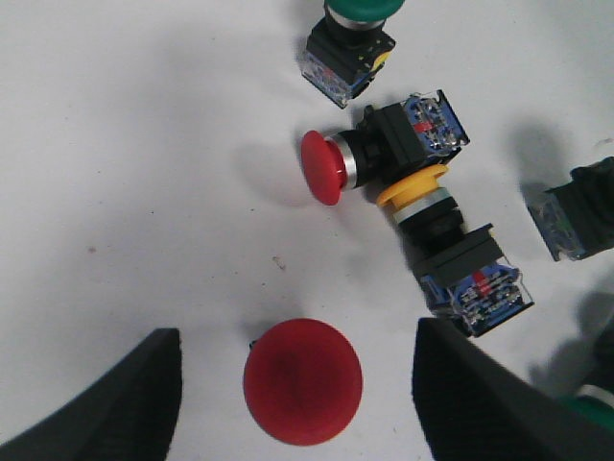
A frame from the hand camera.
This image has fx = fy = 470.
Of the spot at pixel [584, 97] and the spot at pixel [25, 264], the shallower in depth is the spot at pixel [25, 264].
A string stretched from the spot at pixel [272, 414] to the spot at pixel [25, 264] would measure 142 mm.
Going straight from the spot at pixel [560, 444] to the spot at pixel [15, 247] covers 225 mm.
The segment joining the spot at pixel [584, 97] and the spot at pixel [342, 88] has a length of 142 mm.
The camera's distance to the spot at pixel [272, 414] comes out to 140 mm.
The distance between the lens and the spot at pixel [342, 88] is 224 mm.
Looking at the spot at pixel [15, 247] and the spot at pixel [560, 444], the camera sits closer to the spot at pixel [560, 444].
